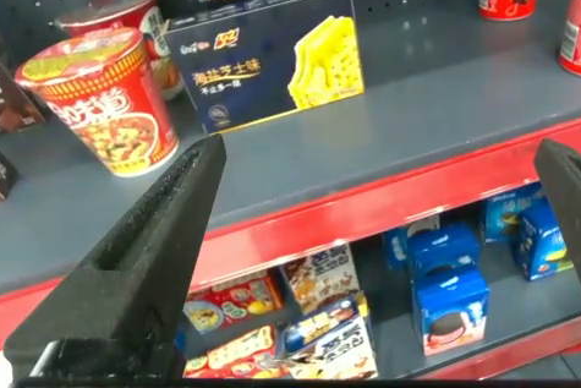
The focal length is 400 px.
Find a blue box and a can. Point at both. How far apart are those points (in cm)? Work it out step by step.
Blue box: pixel (453, 291), depth ≈ 52.7 cm
Can: pixel (88, 75), depth ≈ 28.3 cm
Gap across the image ≈ 39.4 cm
Depth gap = 52.7 - 28.3 = 24.4 cm
Distance = √(gap across the image² + depth gap²) = √(39.4² + 24.4²) = 46.3 cm
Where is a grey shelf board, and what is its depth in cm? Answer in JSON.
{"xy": [472, 87], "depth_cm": 38.7}
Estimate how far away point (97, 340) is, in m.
0.06
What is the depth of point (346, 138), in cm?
35.2
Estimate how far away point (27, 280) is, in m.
0.29
